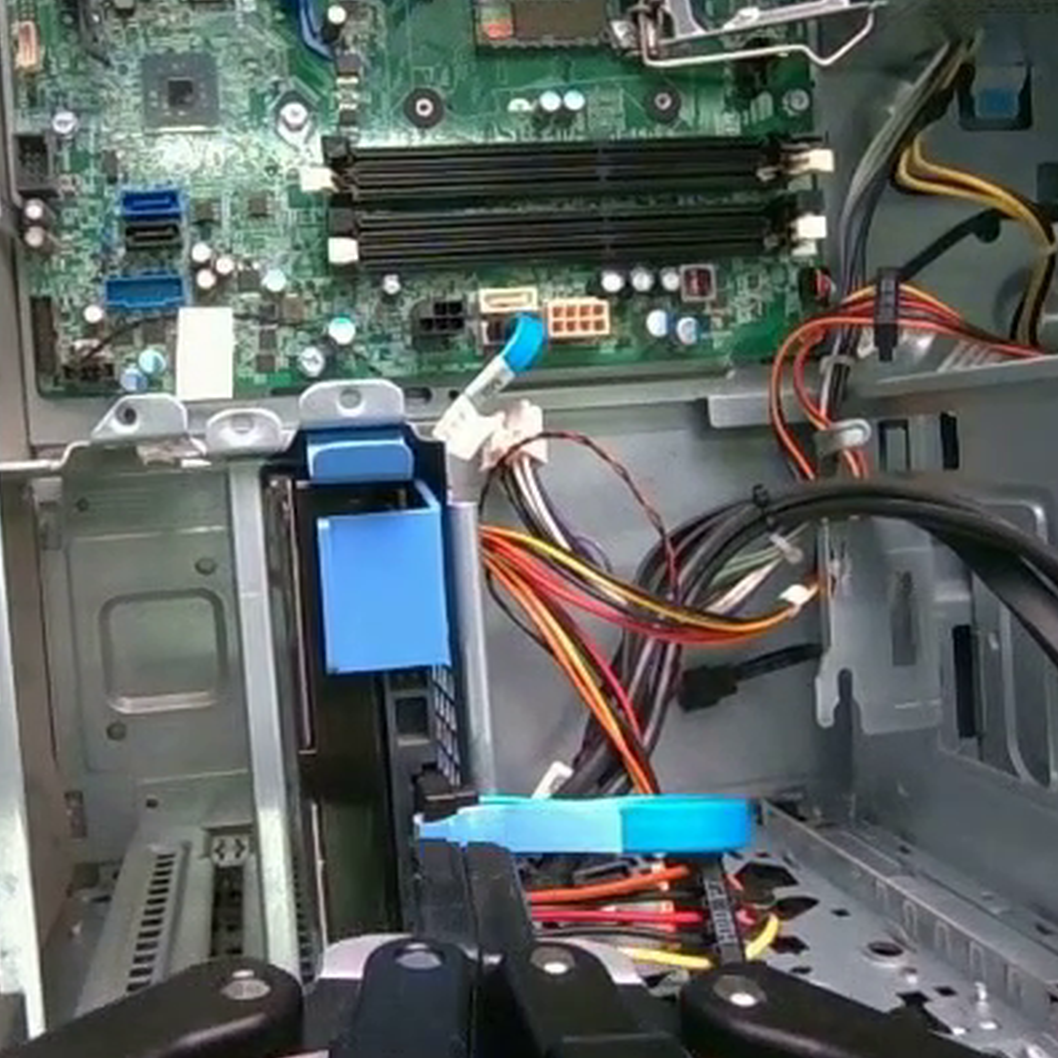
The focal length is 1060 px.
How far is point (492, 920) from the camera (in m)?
0.130
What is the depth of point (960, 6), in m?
0.298
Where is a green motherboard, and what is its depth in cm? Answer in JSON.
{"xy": [337, 124], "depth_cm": 31.7}
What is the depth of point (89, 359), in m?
0.306
